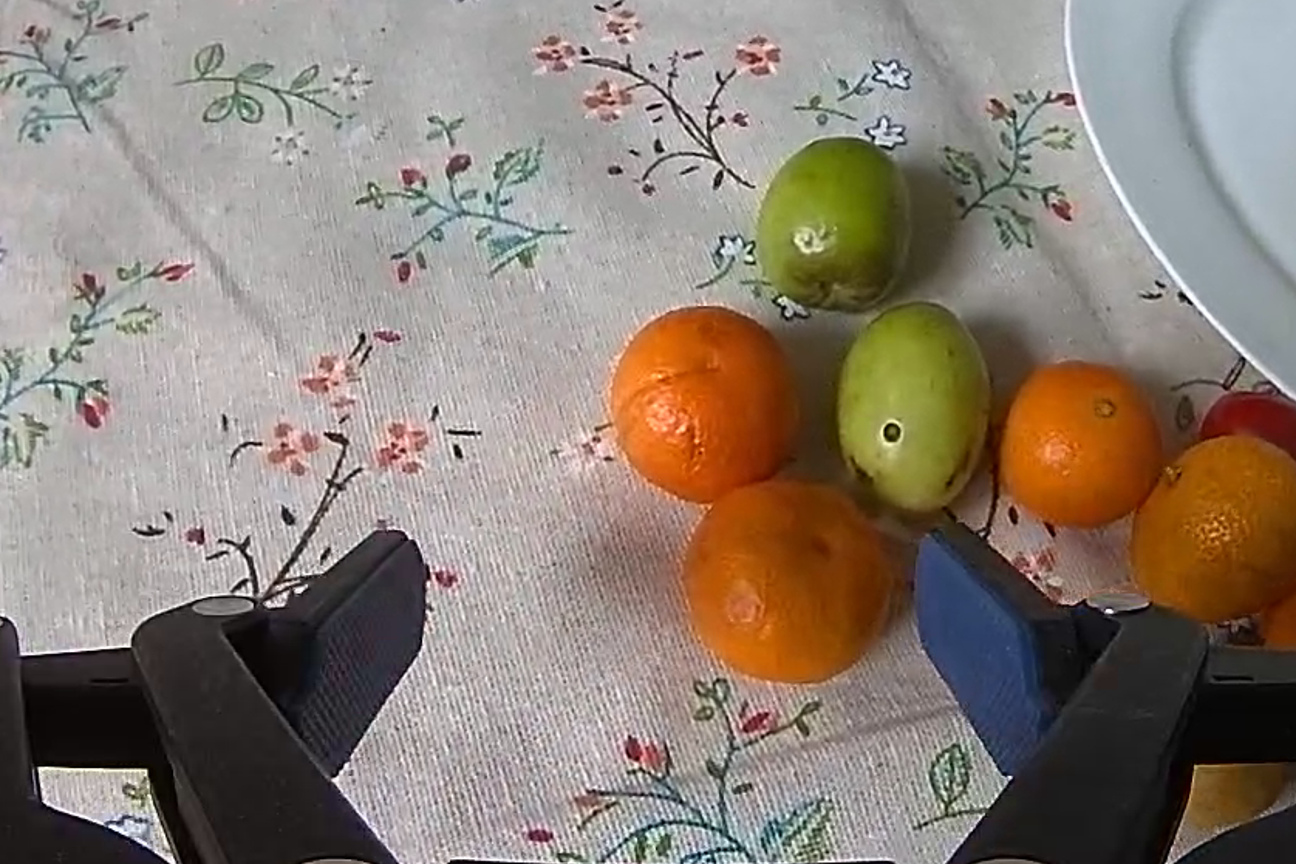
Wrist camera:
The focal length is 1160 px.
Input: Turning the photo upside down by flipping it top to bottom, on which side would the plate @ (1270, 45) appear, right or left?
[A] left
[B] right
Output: B
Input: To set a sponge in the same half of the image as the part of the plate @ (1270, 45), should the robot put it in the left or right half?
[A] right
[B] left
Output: A
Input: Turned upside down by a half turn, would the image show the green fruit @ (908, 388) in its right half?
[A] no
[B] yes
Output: A
